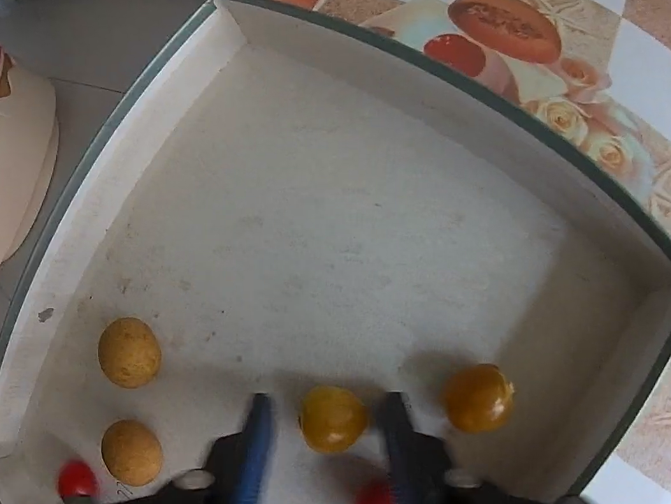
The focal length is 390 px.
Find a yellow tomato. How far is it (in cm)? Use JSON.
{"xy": [334, 419], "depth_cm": 11.3}
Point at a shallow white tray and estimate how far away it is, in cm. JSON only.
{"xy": [336, 178], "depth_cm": 13.8}
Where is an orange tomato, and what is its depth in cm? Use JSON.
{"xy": [480, 397], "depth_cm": 10.7}
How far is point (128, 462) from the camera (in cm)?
12.6
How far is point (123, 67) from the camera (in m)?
0.909
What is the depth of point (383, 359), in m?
0.130
